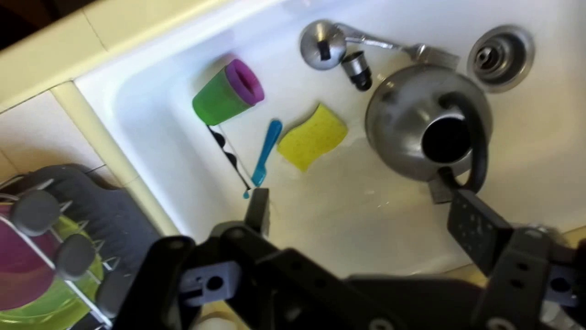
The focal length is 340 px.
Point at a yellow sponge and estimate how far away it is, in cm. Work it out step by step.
Pixel: (313, 137)
Opposite edges: (287, 161), (337, 116)
Size in the image = sqrt((337 - 287)**2 + (161 - 116)**2) = 67 px
Physical size ~ 11.8 cm
Distance = focal length * physical size / size in the image = 340 * 11.8 / 67 = 59.9 cm
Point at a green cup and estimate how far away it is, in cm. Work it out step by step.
Pixel: (214, 98)
Opposite edges: (201, 120), (254, 73)
Size in the image = sqrt((254 - 201)**2 + (120 - 73)**2) = 71 px
Physical size ~ 11.2 cm
Distance = focal length * physical size / size in the image = 340 * 11.2 / 71 = 53.6 cm
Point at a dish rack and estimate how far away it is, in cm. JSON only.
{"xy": [133, 217], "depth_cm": 45.2}
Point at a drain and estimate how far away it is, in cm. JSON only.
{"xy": [501, 57], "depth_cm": 56.9}
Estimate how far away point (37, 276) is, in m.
0.416
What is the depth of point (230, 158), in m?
0.610
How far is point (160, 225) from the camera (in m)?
0.477
